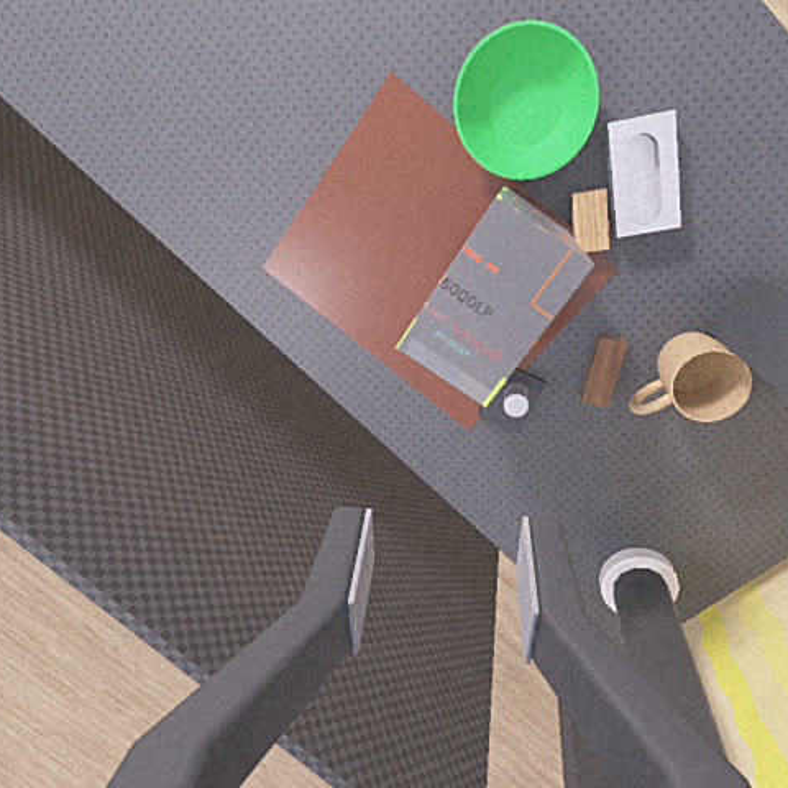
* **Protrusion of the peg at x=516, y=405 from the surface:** 3.8 centimeters
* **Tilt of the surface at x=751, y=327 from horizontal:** 90°
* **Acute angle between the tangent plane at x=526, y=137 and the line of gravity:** 88°
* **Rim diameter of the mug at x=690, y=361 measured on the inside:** 6.9 centimeters
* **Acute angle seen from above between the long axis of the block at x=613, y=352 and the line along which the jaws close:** 82°
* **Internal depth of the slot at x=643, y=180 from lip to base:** 2.1 centimeters
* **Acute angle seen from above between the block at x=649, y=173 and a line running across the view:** 78°
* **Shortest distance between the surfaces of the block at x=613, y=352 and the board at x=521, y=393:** 4.2 centimeters
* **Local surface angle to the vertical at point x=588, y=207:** 90°
